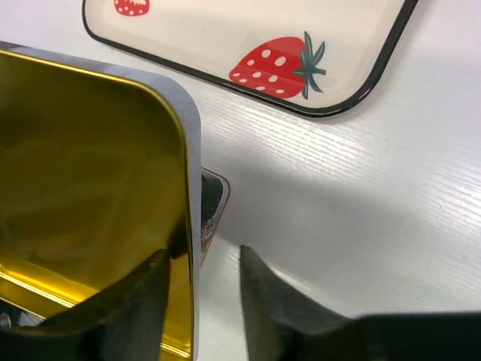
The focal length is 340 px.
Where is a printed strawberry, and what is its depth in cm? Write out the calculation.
Position in the image: (278, 68)
Edge pixels: (276, 96), (278, 38)
Size in pixels = √((278 - 276)² + (96 - 38)²) = 58 px
True size ≈ 5.2 cm
Distance = focal length · true size / size in pixels = 340 · 5.2 / 58 = 30.5 cm
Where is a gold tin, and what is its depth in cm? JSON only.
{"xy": [80, 194], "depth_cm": 16.7}
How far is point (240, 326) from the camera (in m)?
0.327
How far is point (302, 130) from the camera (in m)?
0.291
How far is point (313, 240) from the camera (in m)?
0.289
